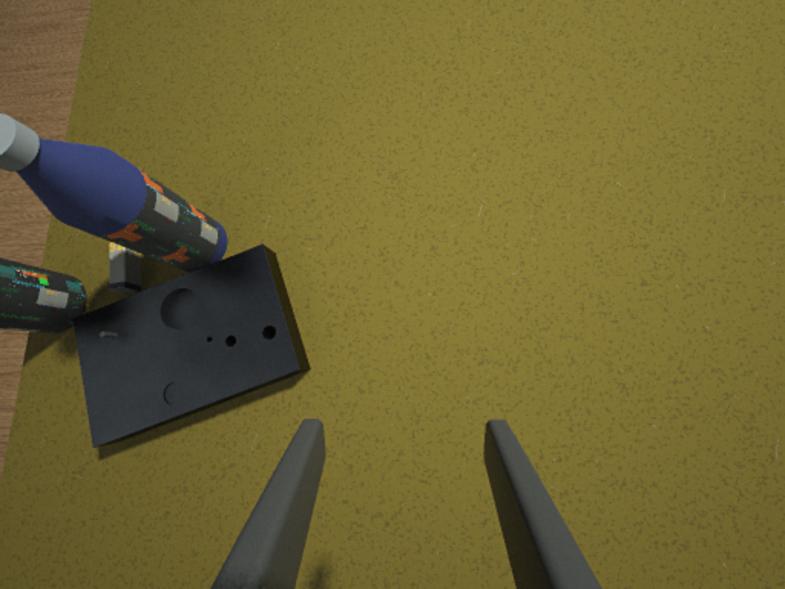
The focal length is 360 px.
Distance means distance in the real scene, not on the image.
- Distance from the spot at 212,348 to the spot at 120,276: 14 centimetres
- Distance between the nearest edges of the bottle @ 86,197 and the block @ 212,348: 1 centimetre
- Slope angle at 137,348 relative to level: 0°
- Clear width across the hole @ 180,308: 4 centimetres
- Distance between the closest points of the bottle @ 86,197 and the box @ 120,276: 4 centimetres
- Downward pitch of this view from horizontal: 77°
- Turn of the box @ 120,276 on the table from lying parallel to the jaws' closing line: 81°
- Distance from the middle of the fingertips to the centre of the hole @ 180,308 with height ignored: 25 centimetres
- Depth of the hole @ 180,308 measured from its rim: 1 centimetre
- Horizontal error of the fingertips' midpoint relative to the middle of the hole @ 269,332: 15 centimetres
